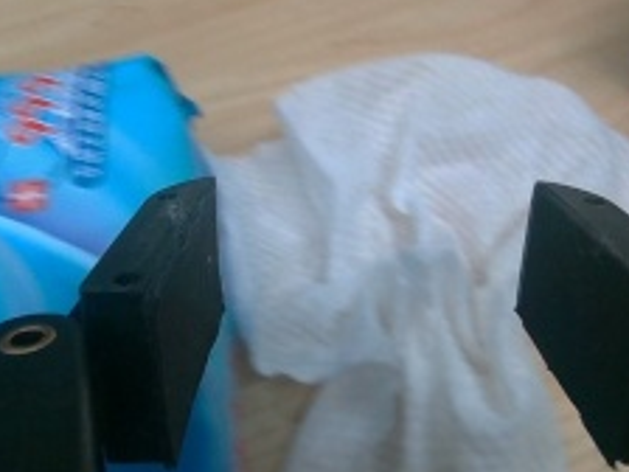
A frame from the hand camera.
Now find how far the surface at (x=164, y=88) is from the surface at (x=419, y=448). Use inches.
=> about 4.4 inches
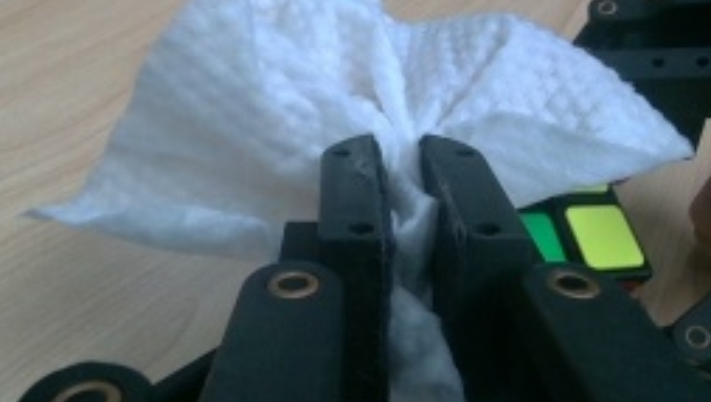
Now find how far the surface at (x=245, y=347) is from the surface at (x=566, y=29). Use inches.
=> about 11.9 inches
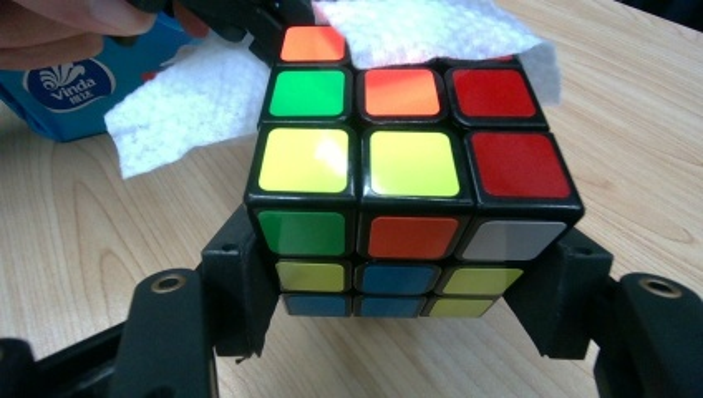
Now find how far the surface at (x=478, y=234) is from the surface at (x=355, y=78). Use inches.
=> about 1.4 inches
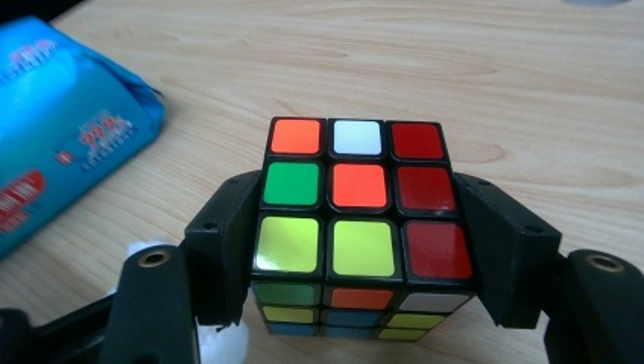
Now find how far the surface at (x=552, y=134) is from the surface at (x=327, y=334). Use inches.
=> about 5.6 inches
